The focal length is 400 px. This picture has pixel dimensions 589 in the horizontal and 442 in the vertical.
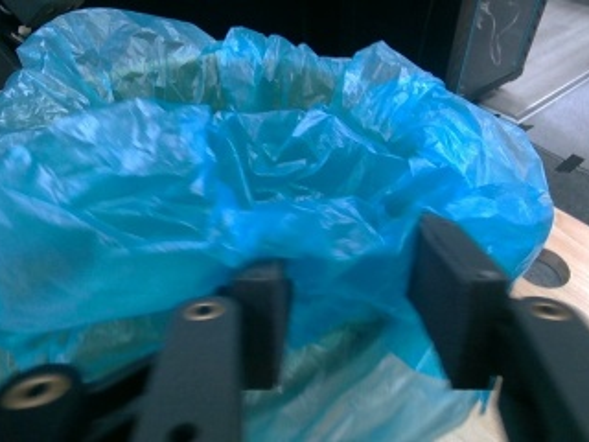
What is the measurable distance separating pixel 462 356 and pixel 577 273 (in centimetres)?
36.3

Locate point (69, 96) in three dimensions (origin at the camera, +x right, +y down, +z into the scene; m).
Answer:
(-0.093, -0.052, 0.171)

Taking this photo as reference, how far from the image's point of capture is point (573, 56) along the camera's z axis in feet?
6.890

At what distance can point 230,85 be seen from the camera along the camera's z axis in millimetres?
197

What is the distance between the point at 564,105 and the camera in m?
1.757

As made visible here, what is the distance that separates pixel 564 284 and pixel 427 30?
1.293m

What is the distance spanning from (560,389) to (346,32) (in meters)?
1.729

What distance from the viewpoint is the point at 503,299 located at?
0.070 meters

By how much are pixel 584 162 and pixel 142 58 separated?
69.37 inches

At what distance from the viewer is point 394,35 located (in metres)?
1.457

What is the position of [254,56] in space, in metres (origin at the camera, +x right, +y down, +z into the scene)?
(-0.019, -0.081, 0.198)

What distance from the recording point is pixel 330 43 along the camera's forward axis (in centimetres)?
166.6

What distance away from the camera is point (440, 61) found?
4.698 ft

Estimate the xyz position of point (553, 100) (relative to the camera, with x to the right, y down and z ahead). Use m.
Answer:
(1.215, -0.567, 1.794)

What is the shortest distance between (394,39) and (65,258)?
1591 millimetres

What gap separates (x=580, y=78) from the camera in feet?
6.320

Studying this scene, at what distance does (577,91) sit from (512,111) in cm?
42.0

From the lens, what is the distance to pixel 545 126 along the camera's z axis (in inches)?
64.96
